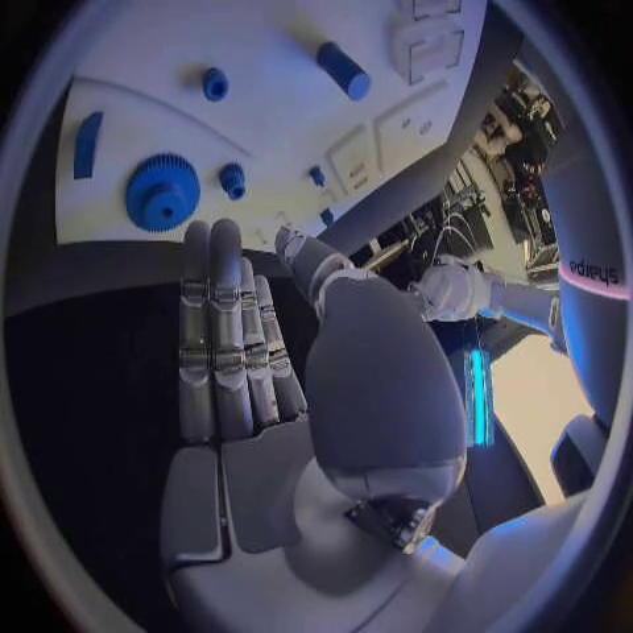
Operator: How far back from the lens is the small blue peg at column 234, row 178?
Robot: 12.5 cm.
Operator: what depth is the surface at column 194, row 164 at
Robot: 10.1 cm.
Operator: am i right that the surface at column 234, row 141 is further from camera than the surface at column 319, row 187
Reply YES or NO.
Robot: NO.
Operator: Could you estimate how far the surface at column 218, row 152 is from the camera?
Robot: 10.6 cm.
Operator: Tell which is farther away: the surface at column 319, row 182 or the surface at column 197, row 187.
Robot: The surface at column 319, row 182.
Operator: is the surface at column 189, row 205 further away than 8 cm from cam
Reply YES or NO.
Robot: YES.
